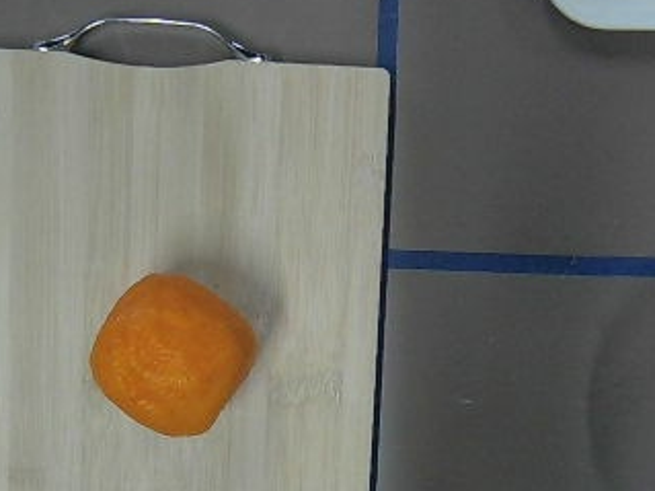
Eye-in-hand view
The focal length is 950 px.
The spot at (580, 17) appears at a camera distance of 47.4 centimetres.
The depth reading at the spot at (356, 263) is 48.7 centimetres.
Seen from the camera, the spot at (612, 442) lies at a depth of 49.5 centimetres.
